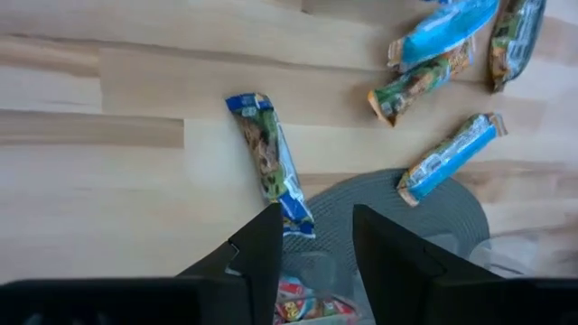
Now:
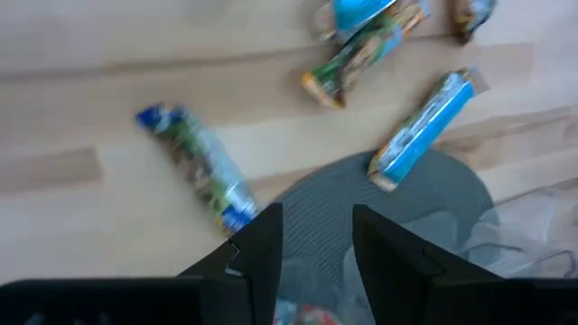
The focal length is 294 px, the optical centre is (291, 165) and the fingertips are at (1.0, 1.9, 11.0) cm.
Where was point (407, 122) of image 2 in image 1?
[438, 149]
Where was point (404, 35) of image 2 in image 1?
[451, 76]
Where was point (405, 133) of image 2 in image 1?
[435, 157]
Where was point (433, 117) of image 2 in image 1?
[461, 149]
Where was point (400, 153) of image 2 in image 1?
[428, 174]
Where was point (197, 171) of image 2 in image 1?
[268, 156]
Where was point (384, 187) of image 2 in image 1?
[408, 202]
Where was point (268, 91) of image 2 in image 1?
[333, 101]
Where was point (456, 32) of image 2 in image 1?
[489, 82]
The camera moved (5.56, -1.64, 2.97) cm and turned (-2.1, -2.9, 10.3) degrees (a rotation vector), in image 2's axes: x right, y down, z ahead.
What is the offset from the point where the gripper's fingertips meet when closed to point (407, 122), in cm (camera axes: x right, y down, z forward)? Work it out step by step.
In image 1: (438, 149)
Lens distortion: small
Without the rotation = (438, 149) rotated by (2.1, 2.9, -10.3) degrees = (451, 109)
Shift in x = 451 − 407 = 44 px
Pixels from centre = 451 − 291 = 160 px
Depth = (focal length × move right − pixels from centre × move ahead) / shift = (294 × 5.56 − 160 × 2.97) / 44 = (1634.64 − 475.2) / 44 = 1159.44 / 44 = 26.4 cm
Right of the camera = (x − centre x) × depth / focal length = (407 − 291) × 26.4 / 294 = 10.4 cm
Down from the camera = (y − centre y) × depth / focal length = (122 − 165) × 26.4 / 294 = -3.9 cm
Offset = (right, down, depth) − fingertips = (10.4, -3.9, 26.4) − (1.0, 1.9, 11.0) = (9.4, -5.8, 15.4) cm
Is that point where the fingertips would close? no
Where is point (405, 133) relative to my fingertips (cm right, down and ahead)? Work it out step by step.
In image 1: (435, 157)
Lens distortion: small
Without the rotation = (435, 157) rotated by (2.1, 2.9, -10.3) degrees = (449, 118)
Shift in x = 449 − 405 = 44 px
Pixels from centre = 449 − 291 = 158 px
Depth = (focal length × move right − pixels from centre × move ahead) / shift = (294 × 5.56 − 158 × 2.97) / 44 = (1634.64 − 469.26) / 44 = 1165.38 / 44 = 26.5 cm
Right of the camera = (x − centre x) × depth / focal length = (405 − 291) × 26.5 / 294 = 10.3 cm
Down from the camera = (y − centre y) × depth / focal length = (133 − 165) × 26.5 / 294 = -2.9 cm
Offset = (right, down, depth) − fingertips = (10.3, -2.9, 26.5) − (1.0, 1.9, 11.0) = (9.3, -4.8, 15.5) cm
Is that point where the fingertips would close? no
